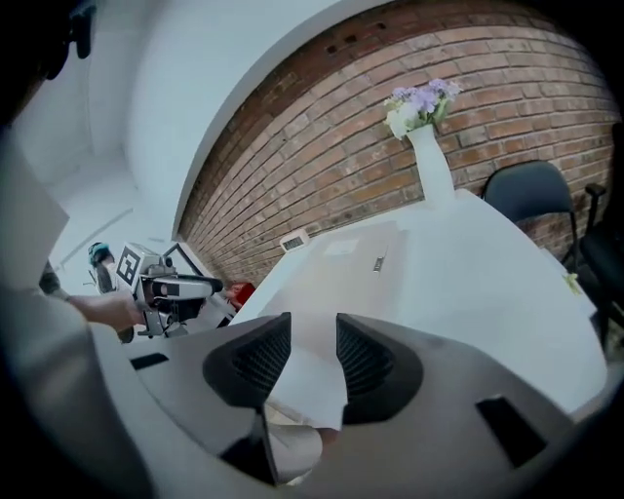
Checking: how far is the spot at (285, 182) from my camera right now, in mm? 647 millimetres
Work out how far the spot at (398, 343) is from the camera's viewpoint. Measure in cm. 5.1 centimetres
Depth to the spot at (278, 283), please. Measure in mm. 535 millimetres
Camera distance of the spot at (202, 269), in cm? 187.2 centimetres
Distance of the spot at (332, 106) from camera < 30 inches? yes
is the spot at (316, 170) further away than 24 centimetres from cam yes
